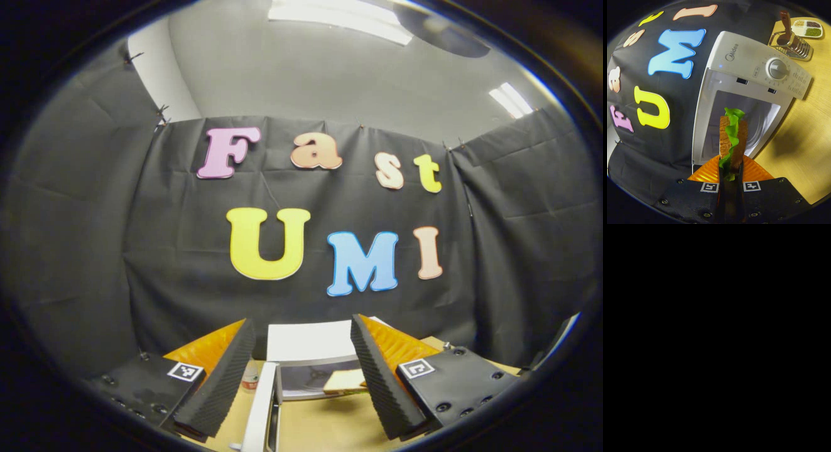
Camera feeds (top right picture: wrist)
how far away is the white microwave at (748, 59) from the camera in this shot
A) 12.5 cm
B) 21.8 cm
A
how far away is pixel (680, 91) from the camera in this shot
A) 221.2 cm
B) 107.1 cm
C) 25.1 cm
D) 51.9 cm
D
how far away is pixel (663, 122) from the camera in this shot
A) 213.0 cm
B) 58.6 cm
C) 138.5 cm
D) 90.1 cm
B
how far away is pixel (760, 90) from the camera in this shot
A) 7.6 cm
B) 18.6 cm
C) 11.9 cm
B
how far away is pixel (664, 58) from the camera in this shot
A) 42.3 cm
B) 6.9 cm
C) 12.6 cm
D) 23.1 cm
A
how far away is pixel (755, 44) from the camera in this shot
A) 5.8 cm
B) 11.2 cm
B
